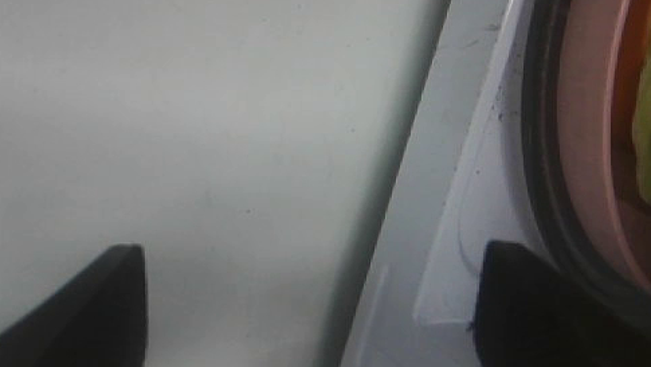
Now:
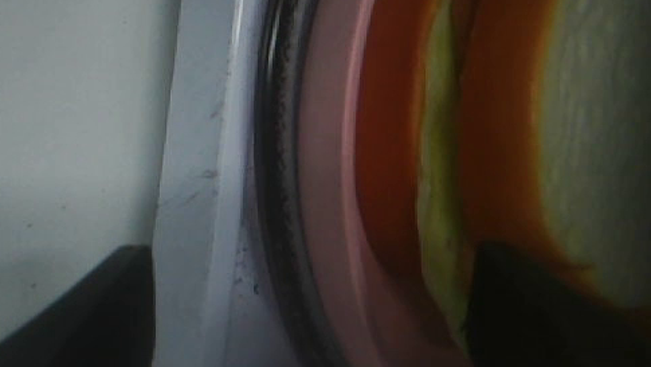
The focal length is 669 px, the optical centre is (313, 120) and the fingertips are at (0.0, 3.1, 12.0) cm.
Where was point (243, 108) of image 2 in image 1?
out of view
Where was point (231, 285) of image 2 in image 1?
[490, 108]
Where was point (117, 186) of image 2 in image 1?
[401, 31]
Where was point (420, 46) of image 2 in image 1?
out of view
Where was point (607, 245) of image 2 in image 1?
out of view
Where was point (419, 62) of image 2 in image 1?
out of view
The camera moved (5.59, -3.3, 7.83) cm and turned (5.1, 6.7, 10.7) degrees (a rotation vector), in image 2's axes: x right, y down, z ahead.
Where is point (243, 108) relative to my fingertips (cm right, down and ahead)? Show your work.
In image 1: out of view, so can't triangulate
Estimated depth ~ 16.7 cm
Right of the camera = (x - centre x) * depth / focal length = (243 - 313) * 16.7 / 669 = -1.7 cm
Down from the camera = (y - centre y) * depth / focal length = (108 - 120) * 16.7 / 669 = -0.3 cm
Offset = (right, down, depth) - fingertips = (-1.7, -0.3, 16.7) - (0.0, 3.1, 12.0) = (-1.7, -3.4, 4.7) cm
Between the fingers? no
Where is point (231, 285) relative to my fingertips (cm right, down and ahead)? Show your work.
In image 1: (490, 108)
Lens distortion: small
With the camera's turn undone = (490, 108) rotated by (-5.1, -6.7, -10.7) degrees = (409, 142)
Shift in x = 409 - 231 = 178 px
Pixels from centre = 409 - 313 = 96 px
Depth = (focal length * move right - pixels from centre * move ahead) / shift = (669 * 5.59 - 96 * 7.83) / 178 = (3739.71 - 751.68) / 178 = 2988.03 / 178 = 16.8 cm
Right of the camera = (x - centre x) * depth / focal length = (231 - 313) * 16.8 / 669 = -2.1 cm
Down from the camera = (y - centre y) * depth / focal length = (285 - 120) * 16.8 / 669 = 4.1 cm
Offset = (right, down, depth) - fingertips = (-2.1, 4.1, 16.8) - (0.0, 3.1, 12.0) = (-2.1, 1.0, 4.8) cm
Between the fingers? no
